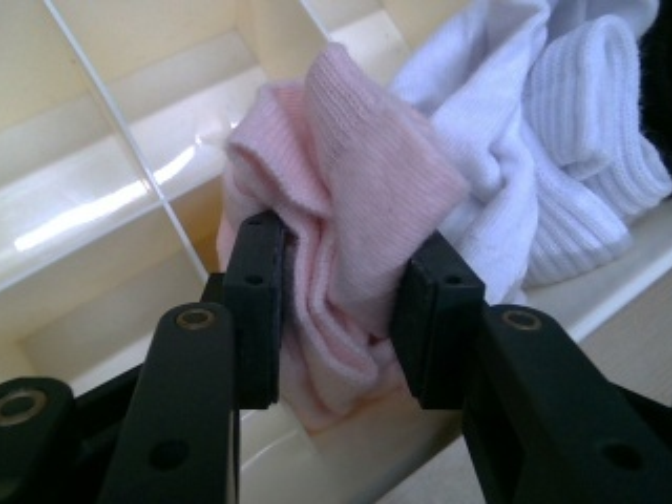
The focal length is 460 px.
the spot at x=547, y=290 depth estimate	109 mm
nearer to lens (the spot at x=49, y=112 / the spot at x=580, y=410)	The spot at x=580, y=410
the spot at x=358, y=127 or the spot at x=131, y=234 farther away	The spot at x=131, y=234
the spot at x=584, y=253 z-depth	103 mm
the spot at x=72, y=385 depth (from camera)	129 mm
